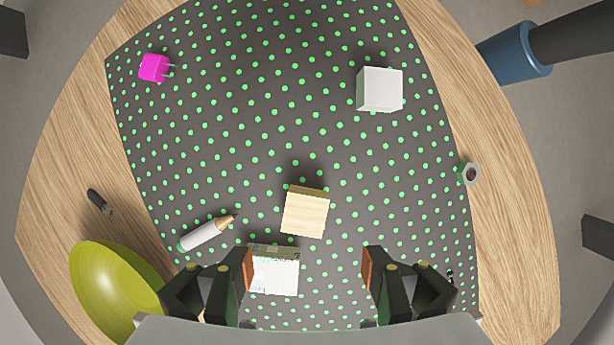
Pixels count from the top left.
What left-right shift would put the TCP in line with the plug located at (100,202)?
0.276 m left.
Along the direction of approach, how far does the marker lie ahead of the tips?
About 0.112 m.
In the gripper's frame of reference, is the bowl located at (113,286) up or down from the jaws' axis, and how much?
0.150 m down.
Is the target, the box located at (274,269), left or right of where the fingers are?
Left.
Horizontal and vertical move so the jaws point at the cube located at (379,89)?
0.064 m right; 0.103 m up.
